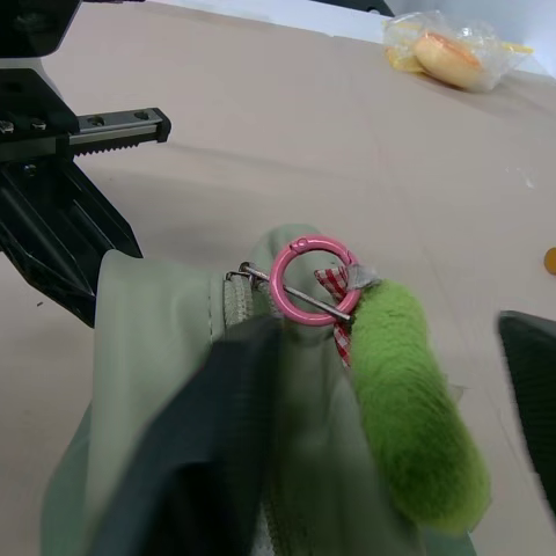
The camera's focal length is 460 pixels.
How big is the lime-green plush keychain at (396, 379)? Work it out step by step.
Actual span ≈ 5.2 cm
Edges: (362, 294), (458, 533)
Span in pixels = √((458 − 362)² + (533 − 294)²) = 258 px
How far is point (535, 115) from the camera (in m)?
0.650
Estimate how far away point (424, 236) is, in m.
0.402
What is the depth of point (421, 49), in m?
0.603
